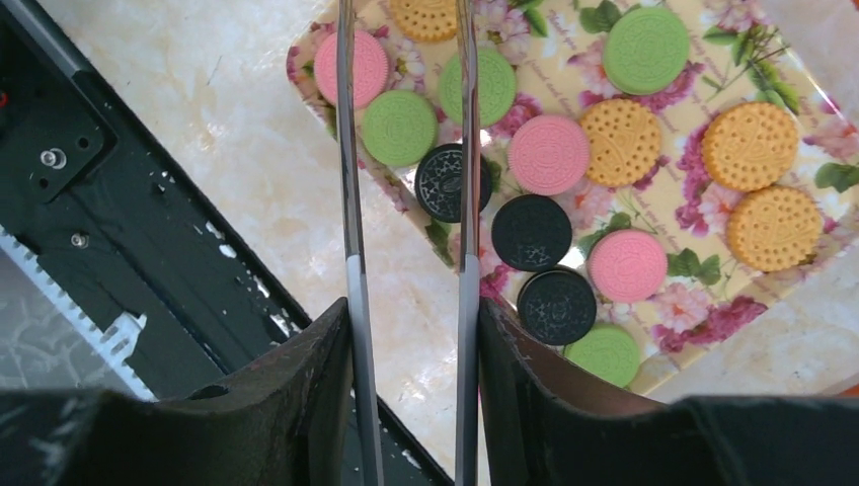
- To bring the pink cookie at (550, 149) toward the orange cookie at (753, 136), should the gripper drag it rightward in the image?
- yes
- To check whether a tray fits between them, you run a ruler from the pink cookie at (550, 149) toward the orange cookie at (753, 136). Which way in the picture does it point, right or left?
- right
